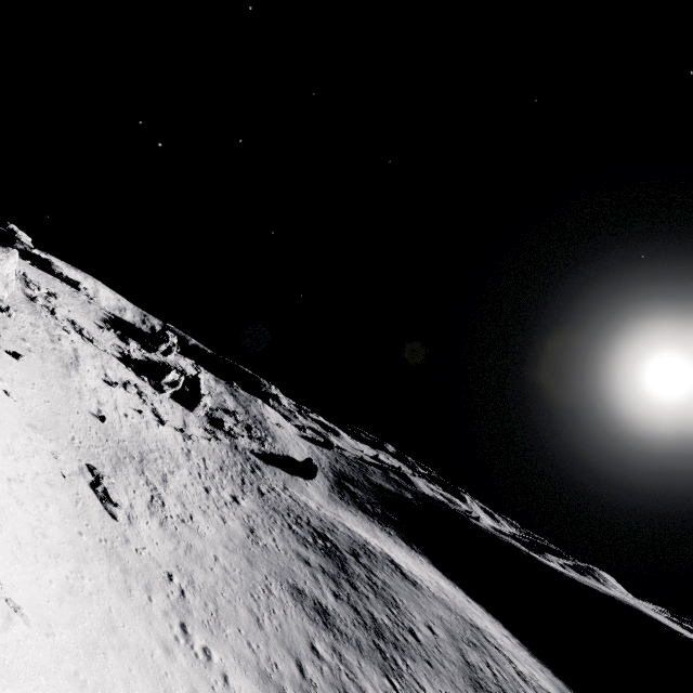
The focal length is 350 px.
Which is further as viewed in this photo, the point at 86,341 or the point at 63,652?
the point at 86,341

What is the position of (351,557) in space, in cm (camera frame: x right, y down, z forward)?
(44, 1916, 3152)

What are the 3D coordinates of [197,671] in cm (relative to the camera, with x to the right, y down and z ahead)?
(-482, 1053, 1121)

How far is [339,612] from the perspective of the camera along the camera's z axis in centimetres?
2205

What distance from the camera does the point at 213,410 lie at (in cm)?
4750

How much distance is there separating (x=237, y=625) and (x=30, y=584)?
10110mm

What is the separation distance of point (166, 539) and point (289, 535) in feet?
44.6

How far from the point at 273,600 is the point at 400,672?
8316 millimetres

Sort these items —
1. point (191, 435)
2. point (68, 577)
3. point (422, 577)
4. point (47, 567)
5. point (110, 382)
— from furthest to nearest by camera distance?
point (422, 577), point (191, 435), point (110, 382), point (68, 577), point (47, 567)

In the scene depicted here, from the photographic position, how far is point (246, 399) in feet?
209

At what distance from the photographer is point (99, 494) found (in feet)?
53.0

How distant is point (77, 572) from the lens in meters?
10.5

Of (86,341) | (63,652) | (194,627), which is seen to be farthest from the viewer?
(86,341)

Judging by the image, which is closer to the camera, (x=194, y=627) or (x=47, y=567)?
(x=47, y=567)

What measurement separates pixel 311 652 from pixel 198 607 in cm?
638

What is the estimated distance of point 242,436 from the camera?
47469mm

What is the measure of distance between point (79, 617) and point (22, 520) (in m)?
3.21

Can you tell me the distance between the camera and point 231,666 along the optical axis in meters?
12.7

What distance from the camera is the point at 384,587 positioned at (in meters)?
29.1

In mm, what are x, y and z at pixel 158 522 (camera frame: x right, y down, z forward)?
(-10107, 9466, 18641)

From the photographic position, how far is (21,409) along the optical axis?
15.7 metres

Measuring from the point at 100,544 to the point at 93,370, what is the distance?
67.2ft

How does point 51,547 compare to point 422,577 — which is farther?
point 422,577
